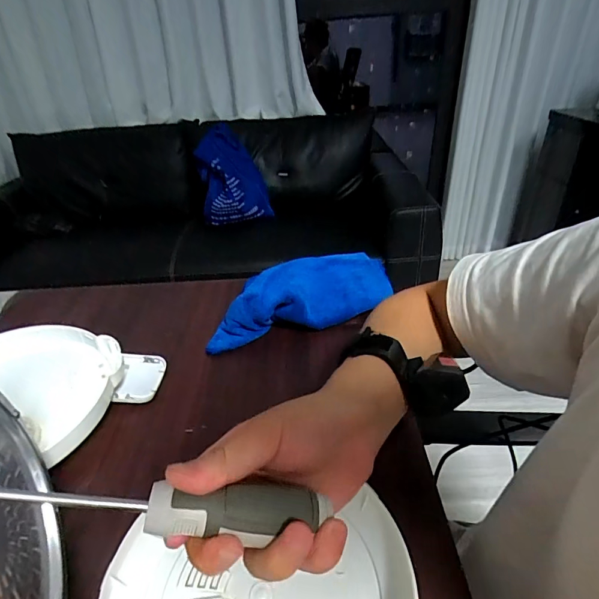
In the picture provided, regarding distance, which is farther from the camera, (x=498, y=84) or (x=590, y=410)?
(x=498, y=84)

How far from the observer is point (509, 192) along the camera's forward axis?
2249mm

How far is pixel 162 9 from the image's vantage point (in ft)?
4.922

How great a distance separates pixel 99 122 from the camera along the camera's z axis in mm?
1942

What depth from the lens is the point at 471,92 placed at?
1.992m

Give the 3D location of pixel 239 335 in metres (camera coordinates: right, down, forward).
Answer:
(-0.079, 0.047, 0.513)

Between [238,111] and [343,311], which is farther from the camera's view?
[238,111]

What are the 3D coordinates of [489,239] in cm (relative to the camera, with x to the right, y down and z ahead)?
(116.3, -36.9, 238.6)

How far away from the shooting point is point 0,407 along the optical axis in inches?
10.99

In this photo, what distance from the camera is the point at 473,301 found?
334mm

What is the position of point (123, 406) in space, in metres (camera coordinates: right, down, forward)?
(-0.193, 0.117, 0.428)

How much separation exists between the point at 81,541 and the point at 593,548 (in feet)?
1.173

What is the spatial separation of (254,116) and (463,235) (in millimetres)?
1363

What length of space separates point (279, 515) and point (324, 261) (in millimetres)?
423

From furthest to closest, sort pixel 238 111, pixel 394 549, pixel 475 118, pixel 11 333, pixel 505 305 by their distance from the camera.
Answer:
pixel 475 118, pixel 238 111, pixel 11 333, pixel 505 305, pixel 394 549

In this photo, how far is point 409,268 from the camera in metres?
1.561

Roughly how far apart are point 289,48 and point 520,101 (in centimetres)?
128.3

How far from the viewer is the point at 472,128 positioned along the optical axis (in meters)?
2.031

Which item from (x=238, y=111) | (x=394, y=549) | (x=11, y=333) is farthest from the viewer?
(x=238, y=111)

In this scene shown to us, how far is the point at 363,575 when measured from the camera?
0.277 m

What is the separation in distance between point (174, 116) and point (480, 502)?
1.993 m

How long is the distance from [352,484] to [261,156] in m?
1.668

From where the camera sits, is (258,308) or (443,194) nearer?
(258,308)
